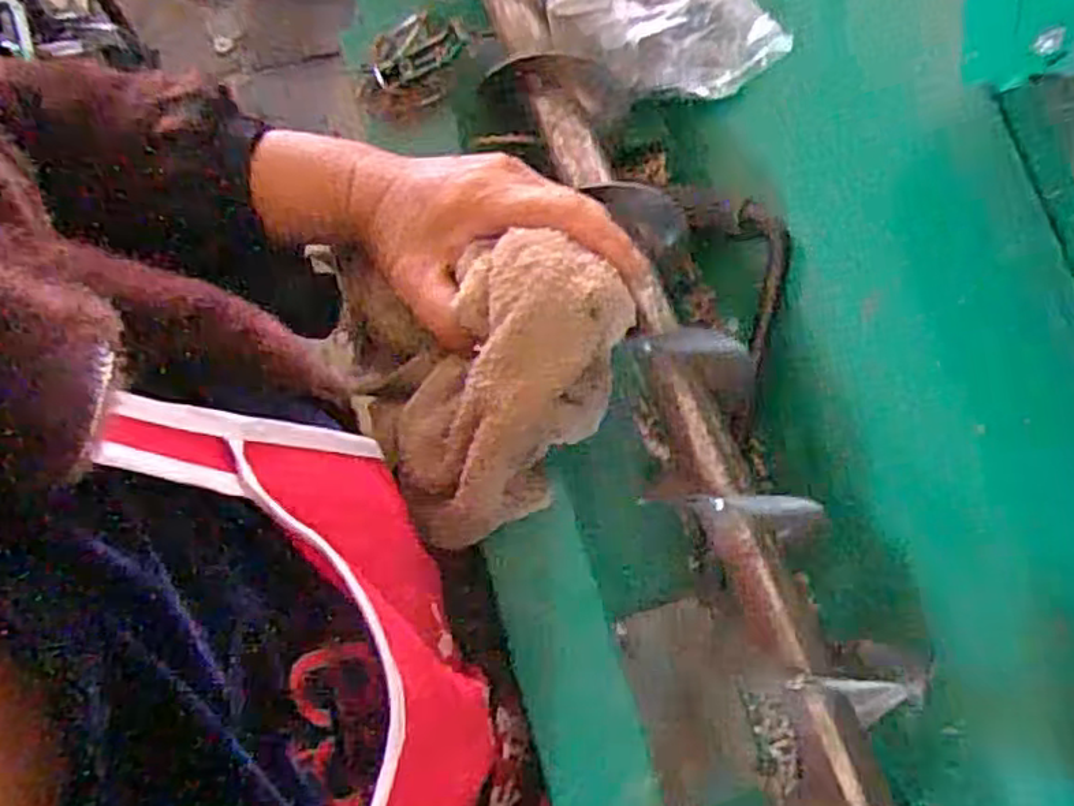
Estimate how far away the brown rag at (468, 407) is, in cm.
37.9
